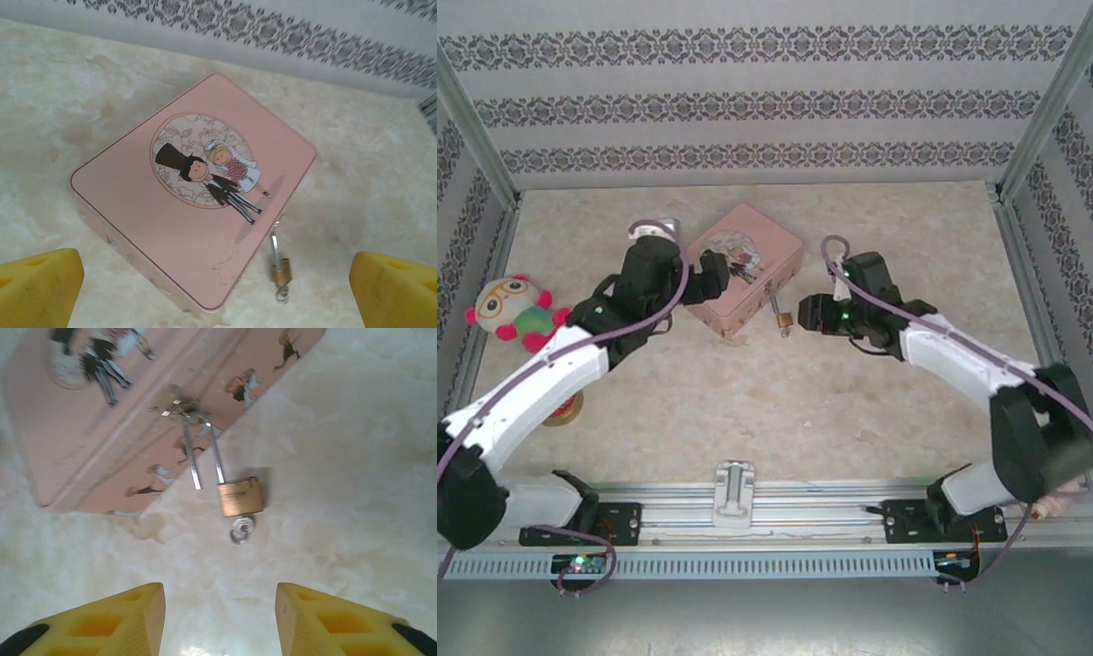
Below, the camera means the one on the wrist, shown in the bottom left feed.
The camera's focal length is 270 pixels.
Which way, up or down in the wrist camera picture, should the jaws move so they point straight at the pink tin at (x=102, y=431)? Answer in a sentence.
In image space, the end effector points at the pink tin at (x=102, y=431) after moving up.

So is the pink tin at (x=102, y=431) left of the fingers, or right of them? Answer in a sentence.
Relative to my fingers, the pink tin at (x=102, y=431) is on my left.

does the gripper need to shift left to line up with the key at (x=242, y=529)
No

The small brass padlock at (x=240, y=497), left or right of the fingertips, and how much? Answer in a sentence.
Measured left/right from the fingertips, the small brass padlock at (x=240, y=497) sits 0.015 m to the right.

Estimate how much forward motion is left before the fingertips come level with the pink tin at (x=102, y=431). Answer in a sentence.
Projected onto the approach axis, the distance from the fingertips to the pink tin at (x=102, y=431) comes to 0.105 m.

